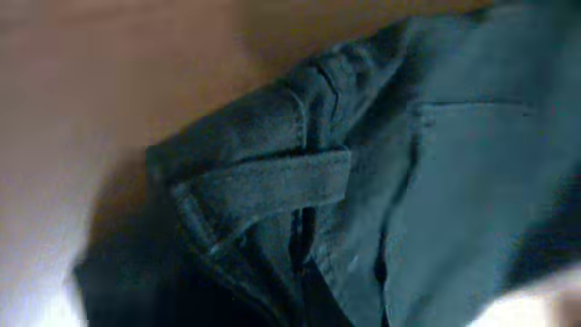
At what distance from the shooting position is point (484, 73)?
0.697 feet

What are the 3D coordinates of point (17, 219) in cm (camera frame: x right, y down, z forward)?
(-12.5, 2.5, 13.3)

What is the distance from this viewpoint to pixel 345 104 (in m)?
0.17

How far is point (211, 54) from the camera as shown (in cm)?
14.3

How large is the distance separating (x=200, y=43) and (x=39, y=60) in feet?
0.21

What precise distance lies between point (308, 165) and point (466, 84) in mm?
139

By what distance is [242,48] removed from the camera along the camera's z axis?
0.15 metres

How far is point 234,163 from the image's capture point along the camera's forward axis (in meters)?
0.14

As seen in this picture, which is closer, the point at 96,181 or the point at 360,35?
the point at 96,181

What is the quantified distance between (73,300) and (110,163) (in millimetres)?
77

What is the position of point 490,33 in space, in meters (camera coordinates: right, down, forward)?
(0.142, -0.093, 0.208)

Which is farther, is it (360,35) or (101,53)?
(360,35)

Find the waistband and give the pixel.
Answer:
(263, 187)

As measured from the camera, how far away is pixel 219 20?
0.460 feet

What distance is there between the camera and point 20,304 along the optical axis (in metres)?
0.14

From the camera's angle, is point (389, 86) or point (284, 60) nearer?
point (284, 60)

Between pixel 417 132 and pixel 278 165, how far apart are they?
104mm

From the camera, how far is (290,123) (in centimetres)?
15.0
